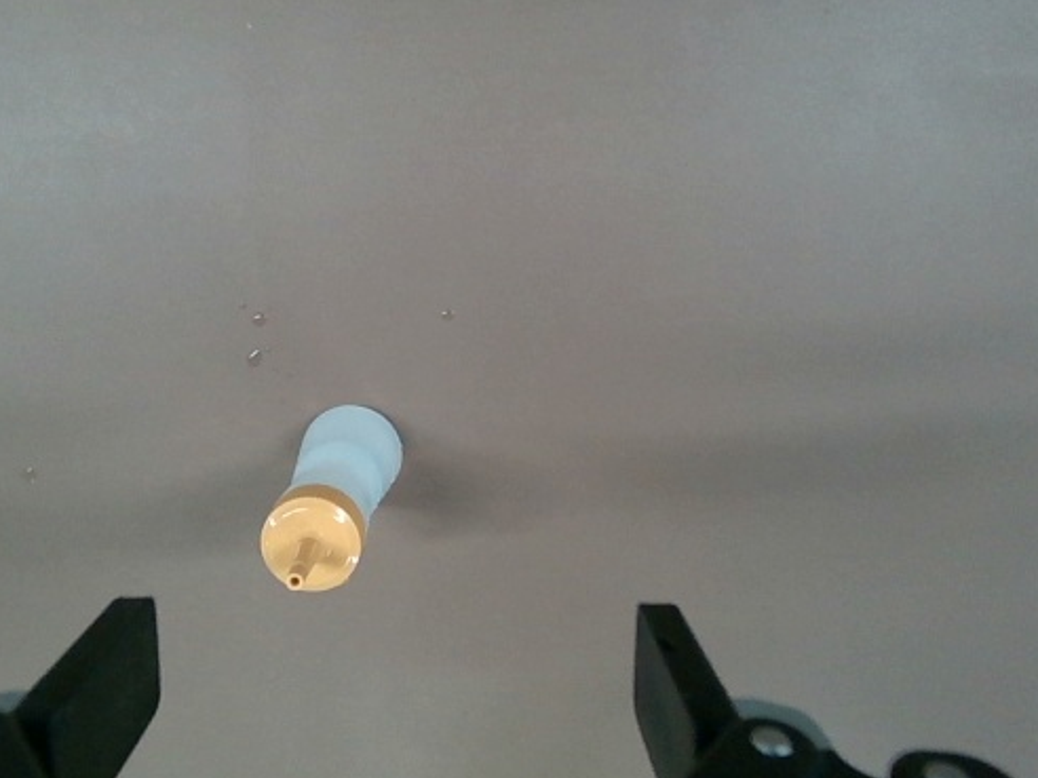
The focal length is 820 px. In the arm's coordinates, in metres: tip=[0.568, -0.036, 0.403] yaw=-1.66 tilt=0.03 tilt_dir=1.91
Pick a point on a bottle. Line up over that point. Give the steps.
Bottle: at (313, 536)
Spot straight below the gripper: (451, 334)
Offset right in the image ~ -0.069 m
Offset up in the image ~ -0.082 m
Image right, in the arm's axes = (cos(yaw), sin(yaw)) = (cos(-1.66), sin(-1.66)) = (-0.089, -0.996)
Image up, in the arm's axes = (-sin(yaw), cos(yaw)) = (0.996, -0.089)
Move = offset right * image right + offset up * image up = -0.069 * (-0.089, -0.996) + (-0.082) * (0.996, -0.089) = (-0.076, 0.076) m
Goal = tip + move = (0.568, -0.036) + (-0.076, 0.076) = (0.492, 0.040) m
Distance to move = sqrt((-0.076)**2 + 0.076**2) = 0.107 m
Already lined up (within 0.02 m)? 0.107 >= 0.02, so no
